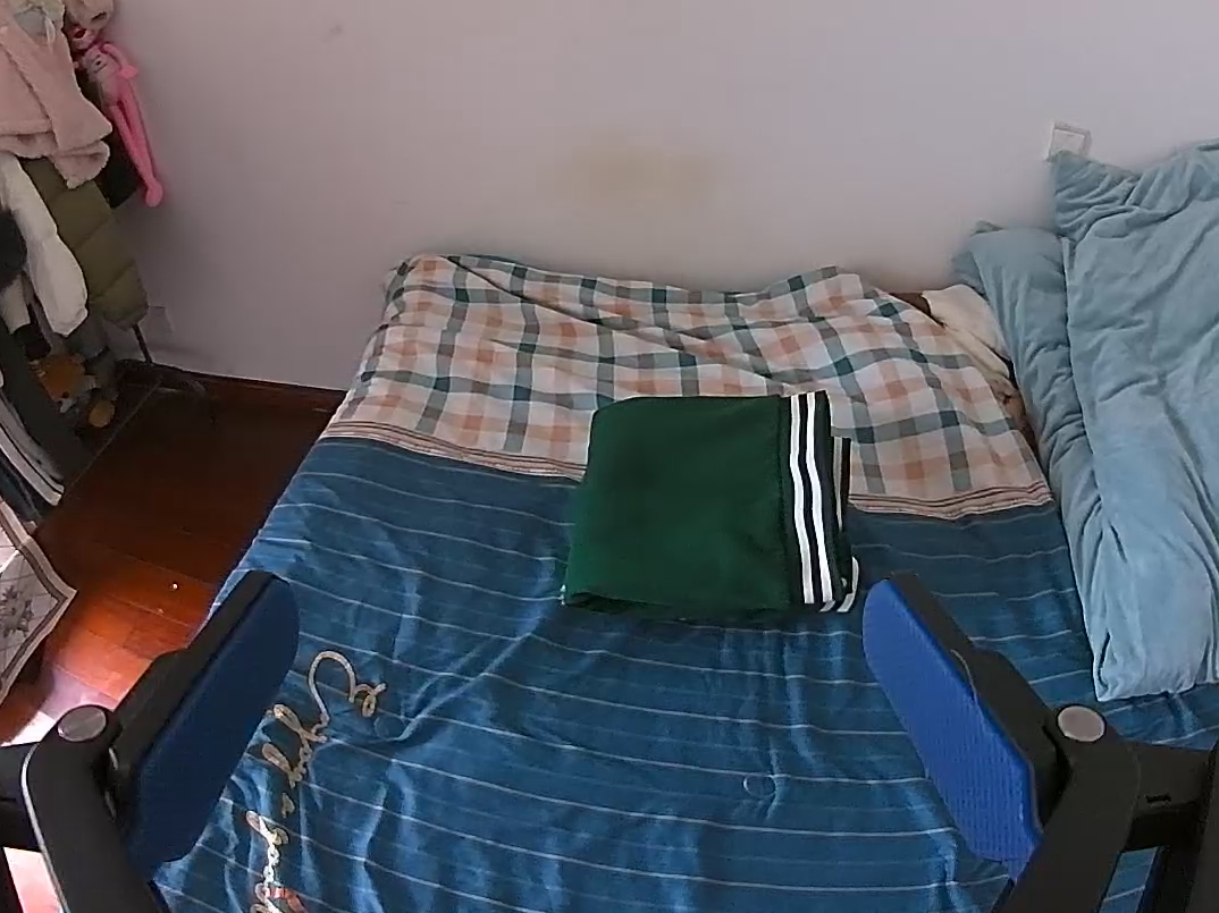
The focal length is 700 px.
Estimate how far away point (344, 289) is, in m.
1.479
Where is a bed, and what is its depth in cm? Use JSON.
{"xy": [573, 793], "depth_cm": 58.8}
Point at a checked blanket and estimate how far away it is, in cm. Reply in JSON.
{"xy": [664, 349], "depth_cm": 113.3}
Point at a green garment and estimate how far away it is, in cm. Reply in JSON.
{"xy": [692, 503], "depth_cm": 68.7}
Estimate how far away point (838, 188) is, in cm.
112.7
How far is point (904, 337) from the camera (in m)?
1.047
